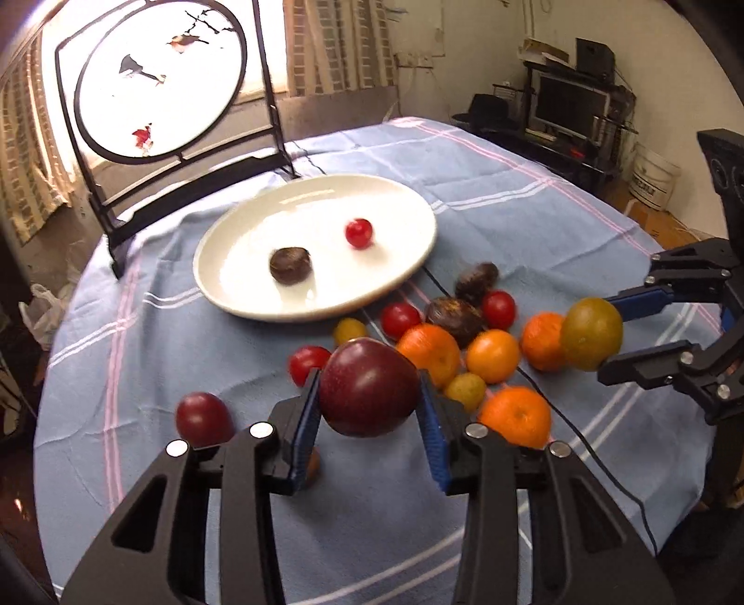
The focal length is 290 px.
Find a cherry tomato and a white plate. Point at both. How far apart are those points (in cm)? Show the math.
Cherry tomato: at (308, 358), depth ≈ 18.2 cm
White plate: at (308, 213), depth ≈ 35.0 cm
Offset across the image ≈ 15.8 cm
Depth offset = 35.0 - 18.2 = 16.8 cm
Straight-line distance = sqrt(offset across the image^2 + depth offset^2) = sqrt(15.8^2 + 16.8^2) = 23.1 cm
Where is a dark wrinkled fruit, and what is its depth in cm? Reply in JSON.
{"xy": [474, 282], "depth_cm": 20.9}
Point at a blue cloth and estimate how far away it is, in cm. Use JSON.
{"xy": [375, 534], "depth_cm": 12.1}
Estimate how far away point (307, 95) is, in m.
0.805
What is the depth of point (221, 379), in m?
0.199
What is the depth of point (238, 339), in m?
0.226
